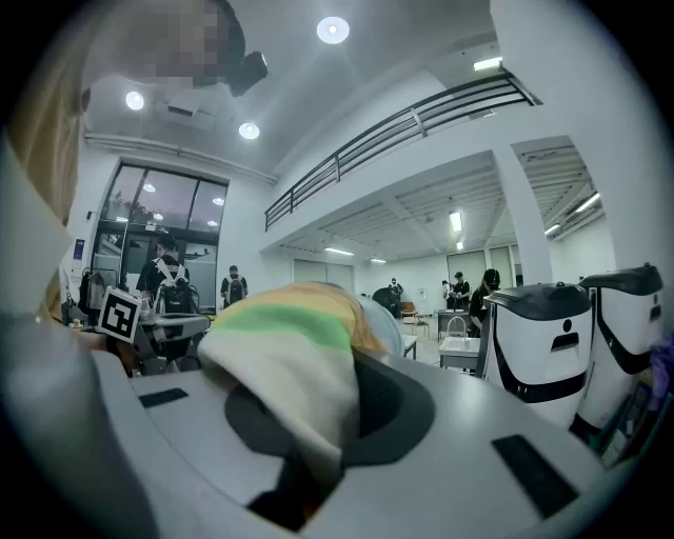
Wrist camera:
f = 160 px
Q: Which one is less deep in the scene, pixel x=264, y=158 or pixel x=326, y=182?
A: Pixel x=326, y=182
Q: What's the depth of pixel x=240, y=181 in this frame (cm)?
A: Around 443 centimeters
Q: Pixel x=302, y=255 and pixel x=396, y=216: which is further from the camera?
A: Pixel x=302, y=255
